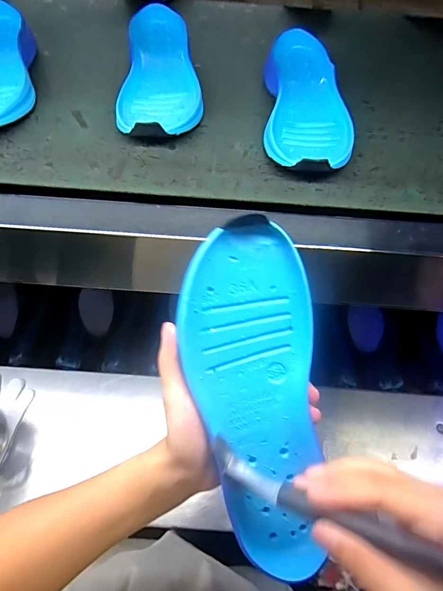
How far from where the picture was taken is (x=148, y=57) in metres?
0.461

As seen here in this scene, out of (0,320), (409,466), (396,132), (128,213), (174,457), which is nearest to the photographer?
(174,457)

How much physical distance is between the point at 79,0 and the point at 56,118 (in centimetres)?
29.7

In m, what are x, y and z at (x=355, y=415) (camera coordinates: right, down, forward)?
(0.248, 0.222, 0.685)

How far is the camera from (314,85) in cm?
44.5

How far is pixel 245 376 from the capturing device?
265 millimetres

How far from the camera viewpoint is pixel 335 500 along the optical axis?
0.689 ft

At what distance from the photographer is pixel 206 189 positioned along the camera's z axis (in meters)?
0.378

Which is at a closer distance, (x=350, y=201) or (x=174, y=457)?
(x=174, y=457)

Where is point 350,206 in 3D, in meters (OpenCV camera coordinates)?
(0.129, -0.089, 0.371)

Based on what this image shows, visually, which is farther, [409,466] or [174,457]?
[409,466]

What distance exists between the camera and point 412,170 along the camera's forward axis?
407 mm

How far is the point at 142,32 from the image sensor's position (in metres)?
0.482

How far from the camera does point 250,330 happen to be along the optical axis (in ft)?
0.859

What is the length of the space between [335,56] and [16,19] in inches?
17.13

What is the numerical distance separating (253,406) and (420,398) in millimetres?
573

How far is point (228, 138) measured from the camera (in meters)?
0.420

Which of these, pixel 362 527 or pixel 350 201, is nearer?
pixel 362 527

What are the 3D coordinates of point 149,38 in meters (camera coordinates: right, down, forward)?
(-0.094, -0.336, 0.484)

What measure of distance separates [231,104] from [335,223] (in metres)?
0.218

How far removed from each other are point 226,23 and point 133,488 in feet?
2.068

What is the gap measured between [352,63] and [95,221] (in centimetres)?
45.1

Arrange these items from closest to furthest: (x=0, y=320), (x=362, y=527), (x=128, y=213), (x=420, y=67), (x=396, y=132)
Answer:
1. (x=362, y=527)
2. (x=128, y=213)
3. (x=396, y=132)
4. (x=420, y=67)
5. (x=0, y=320)
